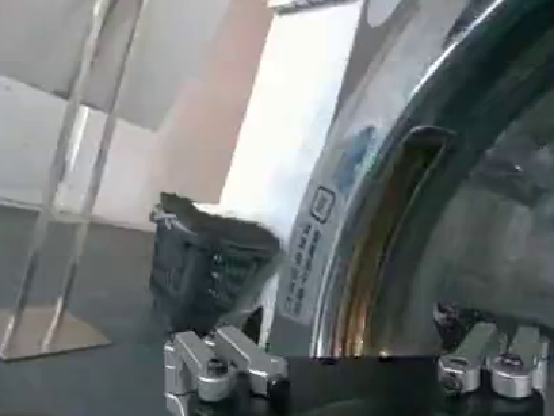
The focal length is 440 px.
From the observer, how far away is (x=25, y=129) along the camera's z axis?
9.403 feet

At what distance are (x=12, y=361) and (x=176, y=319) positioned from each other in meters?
0.489

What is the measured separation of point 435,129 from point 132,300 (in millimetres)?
1767

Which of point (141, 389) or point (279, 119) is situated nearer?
point (141, 389)

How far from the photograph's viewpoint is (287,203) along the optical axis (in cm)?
174.3

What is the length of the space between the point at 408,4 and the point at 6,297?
5.295 feet

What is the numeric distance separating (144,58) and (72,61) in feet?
0.739

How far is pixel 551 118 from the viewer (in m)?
0.230

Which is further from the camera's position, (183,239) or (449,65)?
(183,239)

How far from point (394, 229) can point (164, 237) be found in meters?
1.411

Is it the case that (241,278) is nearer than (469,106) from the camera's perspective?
No

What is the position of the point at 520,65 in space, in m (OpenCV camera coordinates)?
(0.129, -0.075, 0.219)

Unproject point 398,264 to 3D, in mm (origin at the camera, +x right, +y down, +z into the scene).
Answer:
(79, 37, 280)

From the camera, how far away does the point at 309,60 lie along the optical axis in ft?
5.821

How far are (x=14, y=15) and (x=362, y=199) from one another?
3.879 ft

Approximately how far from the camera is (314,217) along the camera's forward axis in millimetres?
289

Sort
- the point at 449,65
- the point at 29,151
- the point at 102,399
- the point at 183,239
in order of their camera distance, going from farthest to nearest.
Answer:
the point at 29,151 → the point at 183,239 → the point at 102,399 → the point at 449,65

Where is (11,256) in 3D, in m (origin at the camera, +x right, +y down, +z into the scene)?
(-1.103, 0.204, 1.976)

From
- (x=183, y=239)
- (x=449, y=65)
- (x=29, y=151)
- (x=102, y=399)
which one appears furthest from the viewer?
(x=29, y=151)

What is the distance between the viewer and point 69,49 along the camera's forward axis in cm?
124.7

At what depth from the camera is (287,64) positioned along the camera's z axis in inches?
74.66

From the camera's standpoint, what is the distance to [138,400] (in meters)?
1.097

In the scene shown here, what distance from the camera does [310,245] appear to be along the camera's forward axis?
287mm
